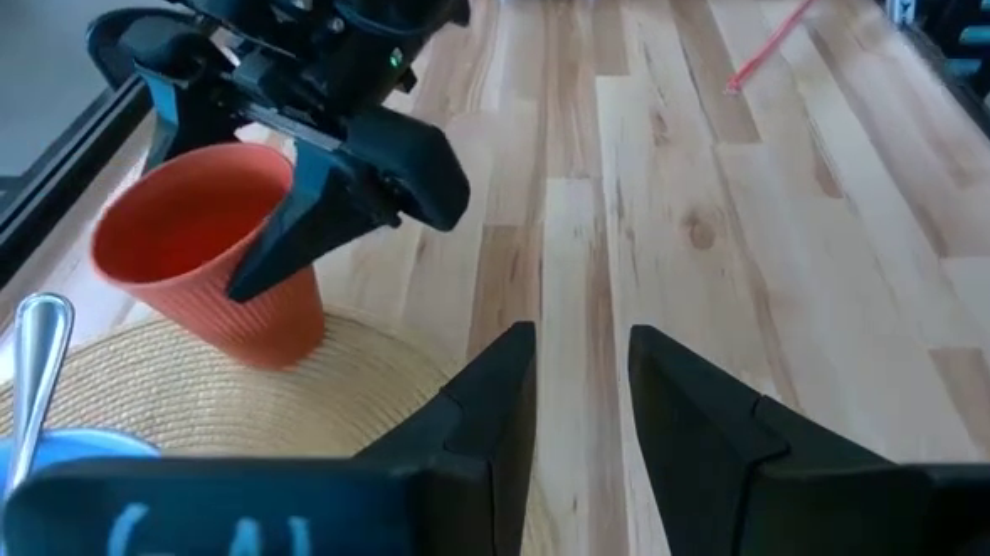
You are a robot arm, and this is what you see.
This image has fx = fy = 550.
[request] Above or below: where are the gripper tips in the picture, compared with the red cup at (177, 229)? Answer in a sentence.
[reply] In the picture, the gripper tips are below the red cup at (177, 229).
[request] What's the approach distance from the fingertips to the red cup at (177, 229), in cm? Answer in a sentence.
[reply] Looking down the gripper's axis, the fingertips are behind the red cup at (177, 229) by 16.0 centimeters.
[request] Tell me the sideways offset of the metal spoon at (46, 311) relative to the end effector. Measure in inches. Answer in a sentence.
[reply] Lining my fingers up with the metal spoon at (46, 311) takes a sideways move of 8.5 inches left.
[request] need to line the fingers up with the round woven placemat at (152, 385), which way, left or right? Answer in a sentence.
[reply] From the hand's current position, the round woven placemat at (152, 385) is to the left.
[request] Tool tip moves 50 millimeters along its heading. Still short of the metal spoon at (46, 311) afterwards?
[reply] Yes.
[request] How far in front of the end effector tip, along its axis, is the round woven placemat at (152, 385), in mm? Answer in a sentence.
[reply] Depth-wise, along the approach, the round woven placemat at (152, 385) lies in front of the fingers by 171 millimeters.
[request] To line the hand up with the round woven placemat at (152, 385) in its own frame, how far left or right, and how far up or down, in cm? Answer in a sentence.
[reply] The sideways and vertical offset from the gripper's axis to the round woven placemat at (152, 385) is 23.6 centimeters left and 12.0 centimeters down.
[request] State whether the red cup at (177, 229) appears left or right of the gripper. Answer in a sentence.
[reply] To reach the red cup at (177, 229), the hand has to go left.
